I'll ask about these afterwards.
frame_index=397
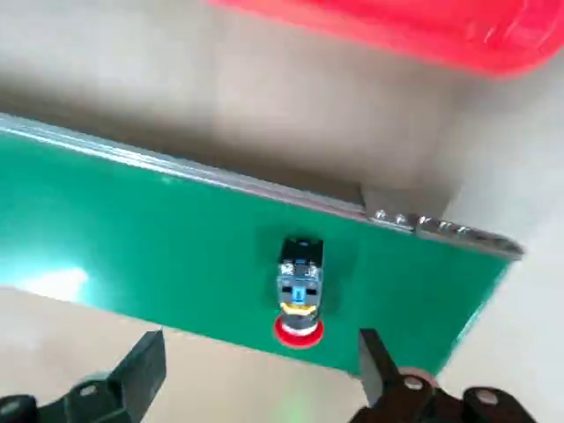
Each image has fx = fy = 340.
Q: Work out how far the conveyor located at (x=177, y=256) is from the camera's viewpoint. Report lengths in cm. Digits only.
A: 27
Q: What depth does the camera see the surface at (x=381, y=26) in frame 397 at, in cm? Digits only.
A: 22
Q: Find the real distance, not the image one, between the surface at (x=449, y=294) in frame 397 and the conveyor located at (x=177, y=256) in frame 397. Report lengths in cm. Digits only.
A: 21
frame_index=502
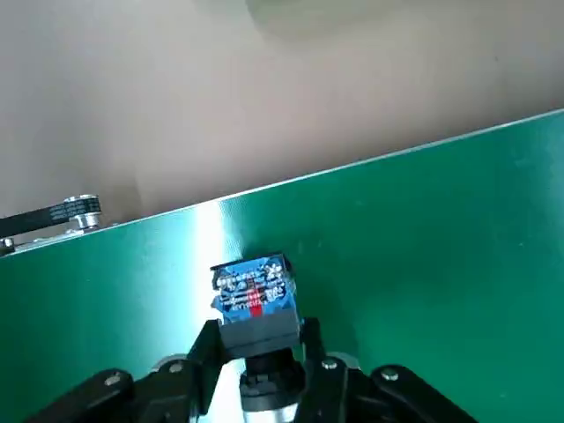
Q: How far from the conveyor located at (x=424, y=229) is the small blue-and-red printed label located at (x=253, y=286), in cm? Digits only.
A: 8
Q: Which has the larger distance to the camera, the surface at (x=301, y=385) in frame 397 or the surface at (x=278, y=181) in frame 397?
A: surface at (x=301, y=385) in frame 397
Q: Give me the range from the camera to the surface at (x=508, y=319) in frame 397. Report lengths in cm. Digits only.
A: 34
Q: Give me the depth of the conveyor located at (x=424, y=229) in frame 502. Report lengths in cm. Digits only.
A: 16
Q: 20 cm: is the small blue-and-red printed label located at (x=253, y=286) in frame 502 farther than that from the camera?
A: No
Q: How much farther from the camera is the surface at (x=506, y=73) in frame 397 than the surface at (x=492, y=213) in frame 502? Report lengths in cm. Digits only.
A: 7
